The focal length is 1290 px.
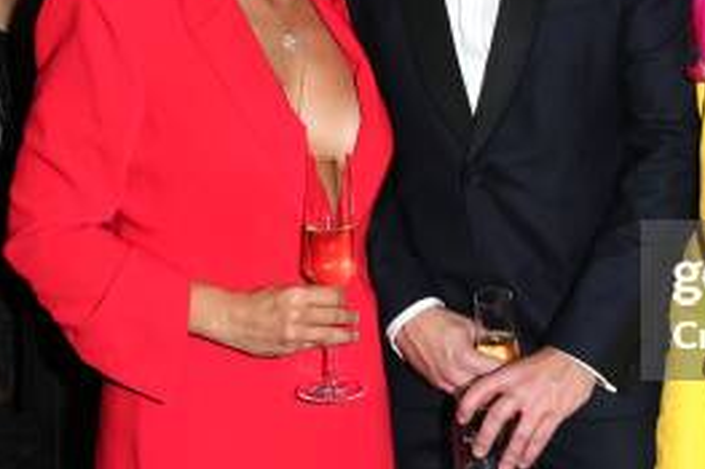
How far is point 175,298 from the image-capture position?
5.95ft

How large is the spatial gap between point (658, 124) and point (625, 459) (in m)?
0.55

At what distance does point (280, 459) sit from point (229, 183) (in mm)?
407

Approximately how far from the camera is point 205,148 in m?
1.85

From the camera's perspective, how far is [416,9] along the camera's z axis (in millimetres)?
2109

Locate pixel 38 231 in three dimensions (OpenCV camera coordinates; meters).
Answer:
(-0.42, -0.01, 1.82)

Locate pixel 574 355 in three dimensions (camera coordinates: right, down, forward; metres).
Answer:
(0.35, 0.19, 2.02)

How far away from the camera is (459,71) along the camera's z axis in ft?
6.82

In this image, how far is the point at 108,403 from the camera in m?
1.96

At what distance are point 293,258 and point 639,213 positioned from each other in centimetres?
56

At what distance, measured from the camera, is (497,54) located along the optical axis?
204 cm

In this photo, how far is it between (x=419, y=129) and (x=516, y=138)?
0.16m

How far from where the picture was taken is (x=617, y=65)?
6.82 feet

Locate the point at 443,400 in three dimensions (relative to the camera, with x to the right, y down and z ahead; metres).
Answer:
(0.15, 0.28, 2.17)

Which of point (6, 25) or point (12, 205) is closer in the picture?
point (12, 205)

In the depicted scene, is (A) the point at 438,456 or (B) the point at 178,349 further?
(A) the point at 438,456

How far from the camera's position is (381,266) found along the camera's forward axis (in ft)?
7.14

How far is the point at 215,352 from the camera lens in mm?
1890

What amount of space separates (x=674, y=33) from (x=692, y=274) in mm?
398
